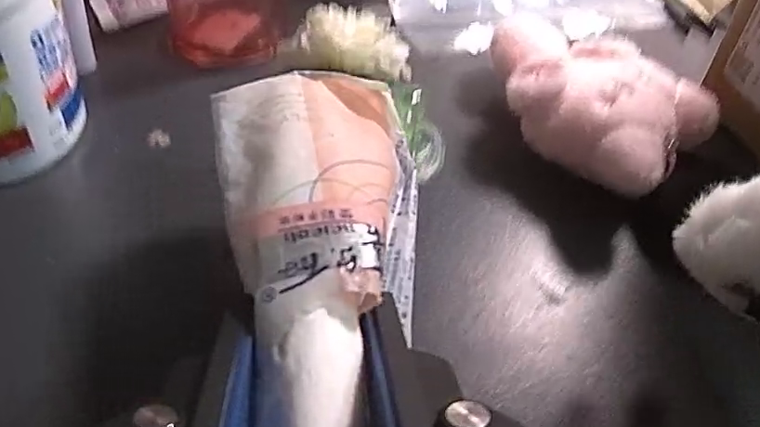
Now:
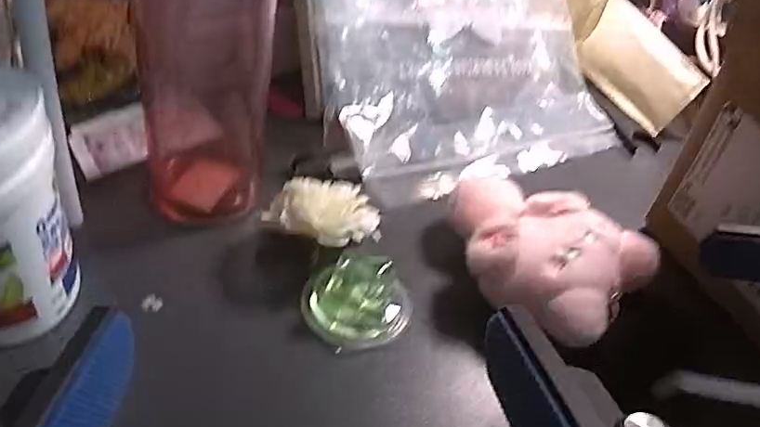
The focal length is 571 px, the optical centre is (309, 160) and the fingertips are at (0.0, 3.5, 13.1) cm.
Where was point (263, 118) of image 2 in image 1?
out of view
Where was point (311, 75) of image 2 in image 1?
out of view
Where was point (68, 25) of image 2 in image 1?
out of view
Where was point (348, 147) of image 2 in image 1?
out of view
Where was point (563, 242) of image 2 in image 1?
[614, 79]
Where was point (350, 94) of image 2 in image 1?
out of view
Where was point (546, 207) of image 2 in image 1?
[594, 51]
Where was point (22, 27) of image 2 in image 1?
out of view
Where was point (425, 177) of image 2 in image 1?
[464, 29]
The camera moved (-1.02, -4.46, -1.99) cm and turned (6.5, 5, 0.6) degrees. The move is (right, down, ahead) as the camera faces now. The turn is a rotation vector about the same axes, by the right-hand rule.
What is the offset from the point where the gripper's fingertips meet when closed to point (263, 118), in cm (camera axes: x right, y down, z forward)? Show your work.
Same point in image 1: out of view, so can't triangulate
Estimated depth ≈ 26.3 cm
Right of the camera = (x - centre x) × depth / focal length = (263 - 309) × 26.3 / 571 = -2.1 cm
Down from the camera = (y - centre y) × depth / focal length = (118 - 160) × 26.3 / 571 = -1.9 cm
Offset = (right, down, depth) - fingertips = (-2.1, -1.9, 26.3) - (0.0, 3.5, 13.1) = (-2.1, -5.4, 13.2) cm
Would the fingertips close on that exact spot? no
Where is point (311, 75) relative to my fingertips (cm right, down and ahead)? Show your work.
Same point in image 1: out of view, so can't triangulate
Estimated depth ≈ 34.2 cm
Right of the camera = (x - centre x) × depth / focal length = (311 - 309) × 34.2 / 571 = 0.1 cm
Down from the camera = (y - centre y) × depth / focal length = (75 - 160) × 34.2 / 571 = -5.1 cm
Offset = (right, down, depth) - fingertips = (0.1, -5.1, 34.2) - (0.0, 3.5, 13.1) = (0.1, -8.6, 21.1) cm
Would the fingertips close on that exact spot? no
